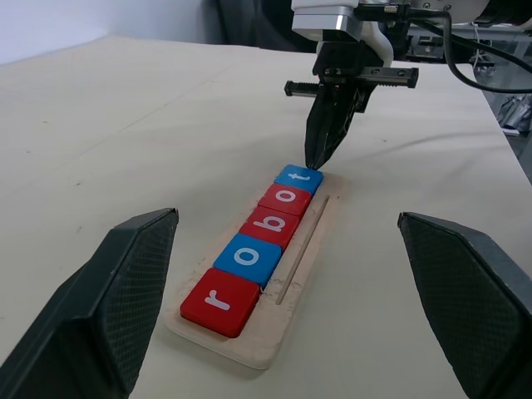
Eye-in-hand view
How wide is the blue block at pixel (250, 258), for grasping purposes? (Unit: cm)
3.0
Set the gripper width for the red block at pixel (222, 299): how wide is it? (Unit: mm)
31
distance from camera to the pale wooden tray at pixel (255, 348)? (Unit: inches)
5.5
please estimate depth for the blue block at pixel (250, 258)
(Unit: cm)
17.7
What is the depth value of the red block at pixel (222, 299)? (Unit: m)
0.154
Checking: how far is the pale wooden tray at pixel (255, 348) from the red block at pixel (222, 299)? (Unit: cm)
2.7
